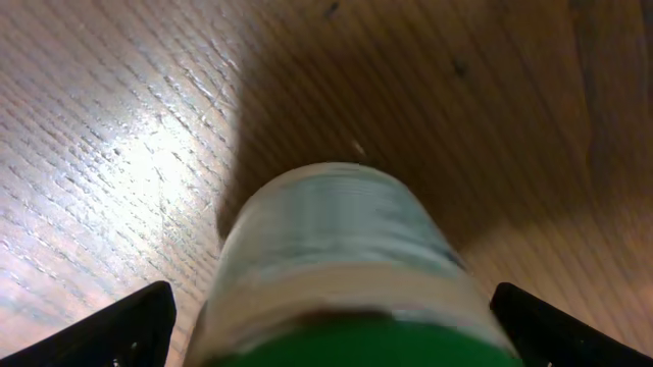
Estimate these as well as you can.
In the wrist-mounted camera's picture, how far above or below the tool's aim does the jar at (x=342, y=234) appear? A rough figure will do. 0.03 meters up.
